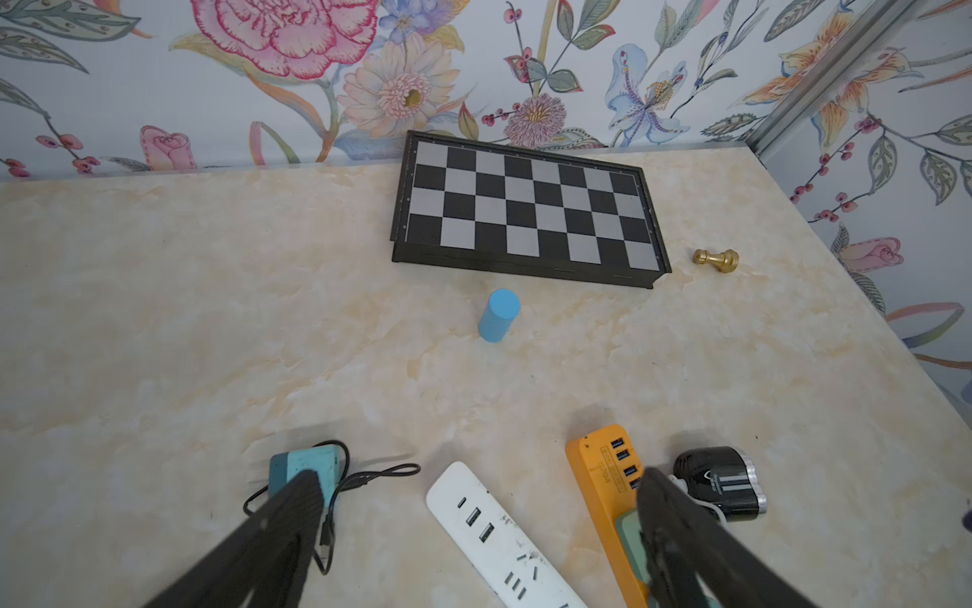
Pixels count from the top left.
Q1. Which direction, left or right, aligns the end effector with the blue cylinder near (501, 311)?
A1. Right.

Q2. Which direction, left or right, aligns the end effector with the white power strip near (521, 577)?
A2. Right.

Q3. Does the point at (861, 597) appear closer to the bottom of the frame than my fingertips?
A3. Yes.

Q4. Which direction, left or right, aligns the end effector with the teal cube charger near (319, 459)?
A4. Left.

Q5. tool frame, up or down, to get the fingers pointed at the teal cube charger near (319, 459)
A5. Down.

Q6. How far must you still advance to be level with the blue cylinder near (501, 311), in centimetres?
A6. 20.8 cm.

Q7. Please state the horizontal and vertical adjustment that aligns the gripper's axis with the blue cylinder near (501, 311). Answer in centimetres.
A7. Right: 1.8 cm, then down: 6.3 cm.

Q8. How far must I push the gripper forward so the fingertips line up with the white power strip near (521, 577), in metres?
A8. 0.073 m.

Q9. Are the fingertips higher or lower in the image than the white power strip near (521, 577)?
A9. Higher.

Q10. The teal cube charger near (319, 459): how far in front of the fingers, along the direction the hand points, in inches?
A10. 4.5 in.

